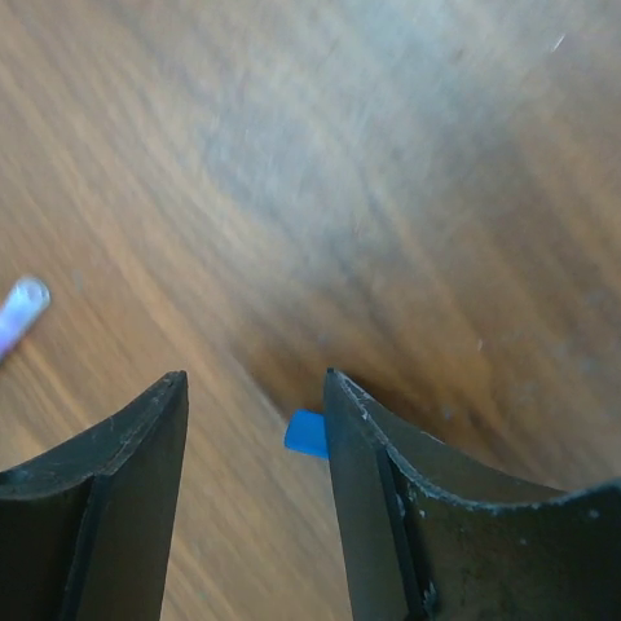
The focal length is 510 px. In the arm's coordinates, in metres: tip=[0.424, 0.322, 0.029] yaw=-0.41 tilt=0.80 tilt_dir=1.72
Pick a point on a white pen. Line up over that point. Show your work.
White pen: pixel (29, 298)
Spot straight below the gripper: (275, 366)
Offset right in the image ≈ -0.108 m
Offset up in the image ≈ 0.013 m
Image right, in the arm's axes = (cos(yaw), sin(yaw)) = (cos(-0.41), sin(-0.41)) = (0.917, -0.399)
Image up, in the arm's axes = (-sin(yaw), cos(yaw)) = (0.399, 0.917)
Move = offset right × image right + offset up × image up = -0.108 × (0.917, -0.399) + 0.013 × (0.399, 0.917) = (-0.094, 0.055) m
Target = tip + move = (0.424, 0.322) + (-0.094, 0.055) = (0.330, 0.377) m
Length of the move = √((-0.094)² + 0.055²) = 0.109 m
Lined up before moving (within 0.02 m)? 0.109 ≥ 0.02, so no
